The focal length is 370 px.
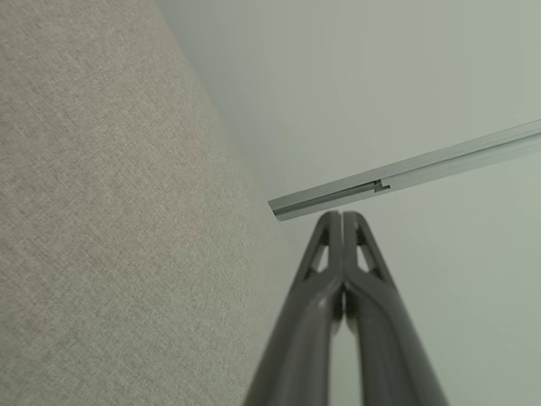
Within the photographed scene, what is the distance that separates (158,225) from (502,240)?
795 millimetres

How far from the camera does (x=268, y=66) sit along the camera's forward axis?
2.178 feet

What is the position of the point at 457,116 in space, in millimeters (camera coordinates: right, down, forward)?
(346, -163, 645)

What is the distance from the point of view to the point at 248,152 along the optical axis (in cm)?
76.3

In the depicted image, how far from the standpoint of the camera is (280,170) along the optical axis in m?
0.777

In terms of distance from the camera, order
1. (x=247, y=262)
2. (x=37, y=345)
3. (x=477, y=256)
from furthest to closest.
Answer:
(x=477, y=256) > (x=247, y=262) > (x=37, y=345)

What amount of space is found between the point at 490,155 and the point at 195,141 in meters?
0.600

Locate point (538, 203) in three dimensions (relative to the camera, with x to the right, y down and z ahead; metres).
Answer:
(0.577, 0.003, 0.715)

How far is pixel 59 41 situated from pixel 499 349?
3.878 feet

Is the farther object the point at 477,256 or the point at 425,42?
the point at 477,256

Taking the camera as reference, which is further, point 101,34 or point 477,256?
point 477,256

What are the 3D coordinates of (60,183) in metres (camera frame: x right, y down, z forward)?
(-0.105, -0.010, 0.214)

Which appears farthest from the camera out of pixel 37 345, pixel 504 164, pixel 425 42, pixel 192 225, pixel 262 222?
pixel 504 164

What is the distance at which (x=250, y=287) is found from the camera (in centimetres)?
35.4

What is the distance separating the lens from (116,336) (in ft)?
0.708

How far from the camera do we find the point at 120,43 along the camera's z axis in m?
0.297

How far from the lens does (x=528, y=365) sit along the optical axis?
39.04 inches

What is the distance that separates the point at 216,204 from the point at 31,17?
177 mm

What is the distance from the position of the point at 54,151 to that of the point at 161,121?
0.343 feet

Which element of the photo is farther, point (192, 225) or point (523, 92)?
point (523, 92)

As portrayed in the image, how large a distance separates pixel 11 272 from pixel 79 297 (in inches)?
1.30

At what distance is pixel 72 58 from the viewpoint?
0.248 metres

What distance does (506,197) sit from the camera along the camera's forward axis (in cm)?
72.2
